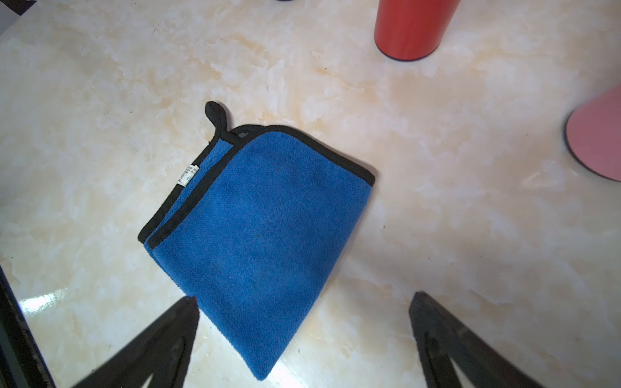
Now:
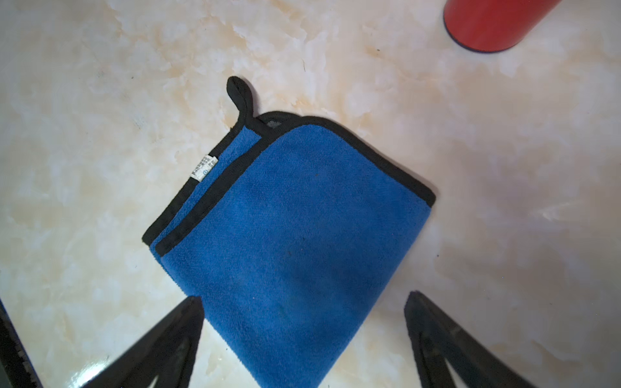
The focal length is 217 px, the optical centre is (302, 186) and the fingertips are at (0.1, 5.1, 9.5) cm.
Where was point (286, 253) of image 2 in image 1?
[255, 236]
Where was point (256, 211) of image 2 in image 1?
[230, 205]
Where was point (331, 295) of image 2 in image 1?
[294, 267]
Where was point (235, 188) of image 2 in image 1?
[213, 188]
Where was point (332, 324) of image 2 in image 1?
[295, 291]
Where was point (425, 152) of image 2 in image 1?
[367, 143]
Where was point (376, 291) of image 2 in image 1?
[330, 258]
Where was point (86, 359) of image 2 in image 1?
[91, 351]
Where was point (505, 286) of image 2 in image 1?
[442, 246]
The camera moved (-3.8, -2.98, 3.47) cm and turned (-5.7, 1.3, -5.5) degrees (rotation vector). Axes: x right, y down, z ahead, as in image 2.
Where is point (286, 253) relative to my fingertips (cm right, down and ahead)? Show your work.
Match in image 1: (255, 236)
Lens distortion: small
Corrected for the turn = (255, 236) rotated by (5.7, -1.3, 5.5) degrees = (247, 209)
Parallax in y = 209 - 253 = -44 px
Pixels from centre = 209 - 186 = 23 px
Depth = (focal length * move down - pixels from centre * move ahead) / parallax = (217 * (-2.98) - 23 * 3.47) / (-44) = (-646.66 - 79.81) / (-44) = -726.47 / (-44) = 16.5 cm
Right of the camera: about -1.3 cm
Down from the camera: about 4.7 cm
From the fingertips = (right, down, depth) - fingertips = (-1.3, 4.7, 16.5) - (0.1, 5.1, 9.5) = (-1.4, -0.4, 7.0) cm
If I closed now, would that point be between the fingertips? no
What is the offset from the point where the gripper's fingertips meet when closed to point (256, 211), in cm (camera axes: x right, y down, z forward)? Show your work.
Match in image 1: (230, 205)
Lens distortion: small
Corrected for the turn = (230, 205) rotated by (5.7, -1.3, 5.5) degrees = (224, 176)
Parallax in y = 176 - 211 = -35 px
Pixels from centre = 176 - 186 = -10 px
Depth = (focal length * move down - pixels from centre * move ahead) / parallax = (217 * (-2.98) - (-10) * 3.47) / (-35) = (-646.66 - (-34.7)) / (-35) = -611.96 / (-35) = 17.5 cm
Right of the camera: about -3.8 cm
Down from the camera: about 1.8 cm
From the fingertips = (right, down, depth) - fingertips = (-3.8, 1.8, 17.5) - (0.1, 5.1, 9.5) = (-3.9, -3.3, 8.0) cm
If I closed now, would that point be between the fingertips? no
